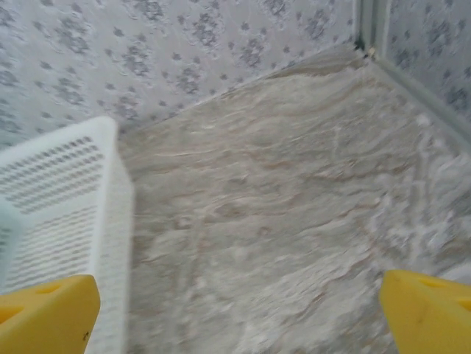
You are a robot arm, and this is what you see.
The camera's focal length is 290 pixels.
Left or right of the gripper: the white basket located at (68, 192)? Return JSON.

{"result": "left"}

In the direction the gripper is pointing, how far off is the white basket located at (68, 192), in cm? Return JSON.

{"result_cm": 28.3}

